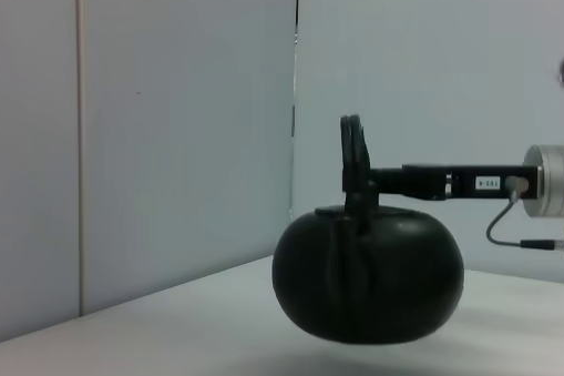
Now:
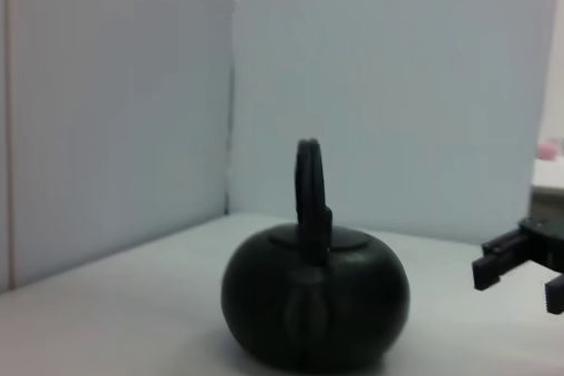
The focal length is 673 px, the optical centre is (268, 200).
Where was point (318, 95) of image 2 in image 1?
[380, 130]
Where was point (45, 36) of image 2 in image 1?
[116, 76]
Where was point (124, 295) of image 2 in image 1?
[186, 322]
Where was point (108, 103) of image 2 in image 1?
[174, 139]
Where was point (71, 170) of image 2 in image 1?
[138, 202]
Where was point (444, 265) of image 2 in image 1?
[511, 299]
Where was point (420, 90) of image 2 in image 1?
[484, 122]
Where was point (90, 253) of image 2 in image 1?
[155, 282]
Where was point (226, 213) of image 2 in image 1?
hidden
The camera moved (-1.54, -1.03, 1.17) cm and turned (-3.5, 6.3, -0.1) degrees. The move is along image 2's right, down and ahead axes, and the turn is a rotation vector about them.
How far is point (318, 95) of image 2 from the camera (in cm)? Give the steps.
Match in image 1: (380, 130)
Lens distortion: small
Without the rotation = (380, 130) rotated by (3.5, -6.3, 0.1) degrees = (306, 89)
Shift in x = 306 − 318 = -12 px
Pixels from centre = 306 − 268 = 38 px
Depth = (focal length × move right − pixels from centre × move ahead) ÷ shift = (673 × (-1.54) − 38 × 1.17) ÷ (-12) = (-1036.42 − 44.46) ÷ (-12) = -1080.88 ÷ (-12) = 90.1 cm
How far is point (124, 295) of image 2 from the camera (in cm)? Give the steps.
Match in image 1: (186, 322)
Lens distortion: small
Without the rotation = (186, 322) rotated by (3.5, -6.3, 0.1) degrees = (110, 282)
Shift in x = 110 − 124 = -14 px
Pixels from centre = 110 − 268 = -158 px
Depth = (focal length × move right − pixels from centre × move ahead) ÷ shift = (673 × (-1.54) − (-158) × 1.17) ÷ (-14) = (-1036.42 − (-184.86)) ÷ (-14) = -851.56 ÷ (-14) = 60.8 cm
